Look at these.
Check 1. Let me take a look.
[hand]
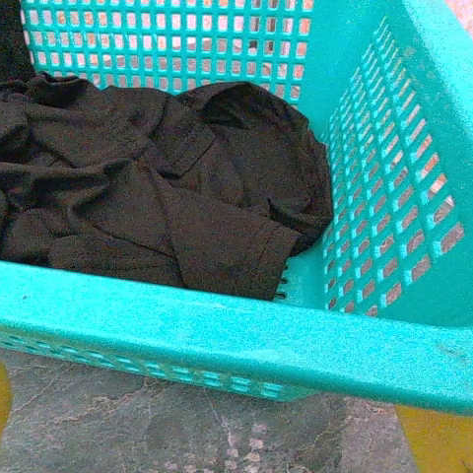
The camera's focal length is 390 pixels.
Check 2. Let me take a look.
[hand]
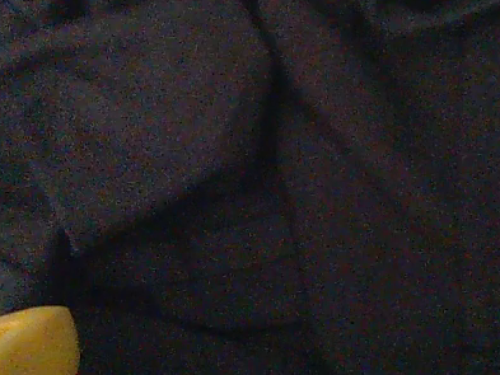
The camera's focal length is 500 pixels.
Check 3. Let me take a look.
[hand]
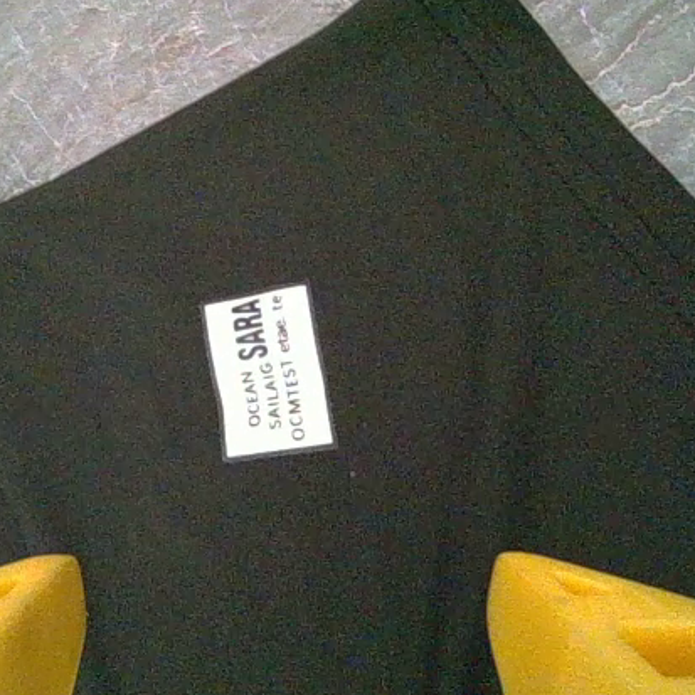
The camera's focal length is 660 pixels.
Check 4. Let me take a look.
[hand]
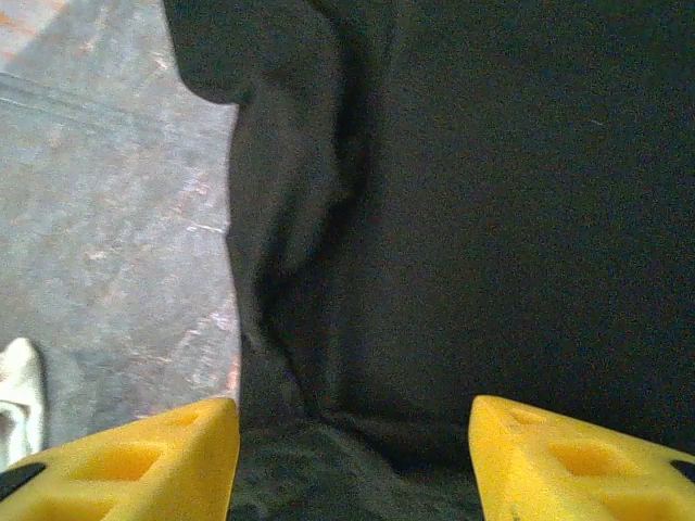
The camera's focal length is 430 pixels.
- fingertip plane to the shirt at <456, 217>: 0.058 m
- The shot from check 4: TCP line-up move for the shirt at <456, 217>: 0.033 m to the right; 0.025 m up
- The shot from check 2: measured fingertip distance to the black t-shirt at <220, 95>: 0.052 m
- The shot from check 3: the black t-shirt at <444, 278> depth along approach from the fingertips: 0.097 m
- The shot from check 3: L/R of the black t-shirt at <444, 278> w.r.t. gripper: right
